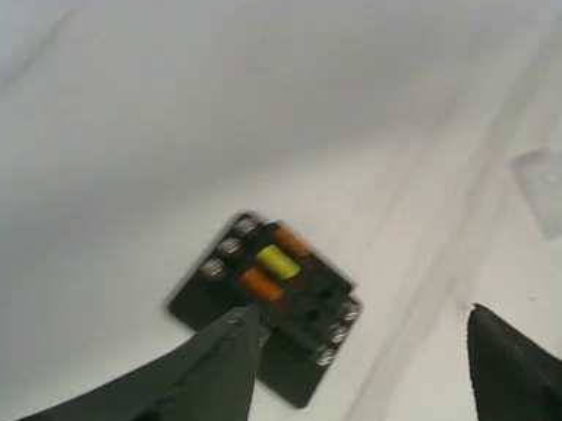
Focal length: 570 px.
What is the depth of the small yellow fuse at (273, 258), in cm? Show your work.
Physical size ~ 2.0 cm
Edges: (262, 249), (293, 275)
Apparent size = sqrt((293 - 262)**2 + (275 - 249)**2) = 40 px
Distance = focal length * physical size / apparent size = 570 * 2.0 / 40 = 28.5 cm
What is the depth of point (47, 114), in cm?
27.2
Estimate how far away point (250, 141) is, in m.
0.326
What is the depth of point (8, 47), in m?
0.272
